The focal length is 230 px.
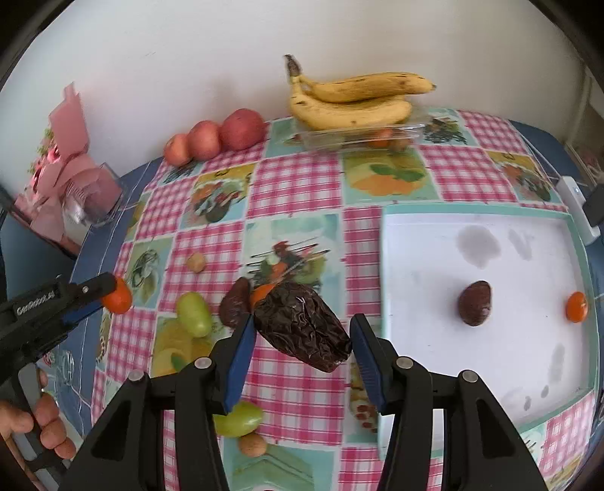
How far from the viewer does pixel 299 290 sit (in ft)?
0.372

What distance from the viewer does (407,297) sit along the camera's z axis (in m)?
0.199

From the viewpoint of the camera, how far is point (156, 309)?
27.2cm

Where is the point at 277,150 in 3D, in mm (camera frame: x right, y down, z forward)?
(-38, -178, 349)

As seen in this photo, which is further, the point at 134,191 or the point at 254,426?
the point at 134,191

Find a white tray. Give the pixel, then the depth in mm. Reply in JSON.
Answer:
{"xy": [415, 302], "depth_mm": 195}

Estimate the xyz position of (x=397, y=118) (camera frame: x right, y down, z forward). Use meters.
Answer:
(0.127, -0.186, 0.244)

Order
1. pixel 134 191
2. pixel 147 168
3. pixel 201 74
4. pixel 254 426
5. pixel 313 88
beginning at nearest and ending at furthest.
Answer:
pixel 254 426 < pixel 313 88 < pixel 201 74 < pixel 134 191 < pixel 147 168

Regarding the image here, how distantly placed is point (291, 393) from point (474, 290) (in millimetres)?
190

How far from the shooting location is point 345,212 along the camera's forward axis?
0.256m

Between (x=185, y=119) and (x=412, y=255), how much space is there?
1.683 ft

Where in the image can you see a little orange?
(577,307)

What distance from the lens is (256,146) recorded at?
373mm

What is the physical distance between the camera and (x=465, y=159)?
251mm

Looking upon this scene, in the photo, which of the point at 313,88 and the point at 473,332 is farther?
the point at 313,88

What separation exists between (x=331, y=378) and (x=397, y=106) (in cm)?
33.0

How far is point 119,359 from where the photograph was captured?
0.251 metres

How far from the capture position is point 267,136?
1.243 feet

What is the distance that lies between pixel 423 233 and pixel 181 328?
0.299 m

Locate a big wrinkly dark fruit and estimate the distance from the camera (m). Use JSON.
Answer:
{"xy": [302, 329], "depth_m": 0.105}
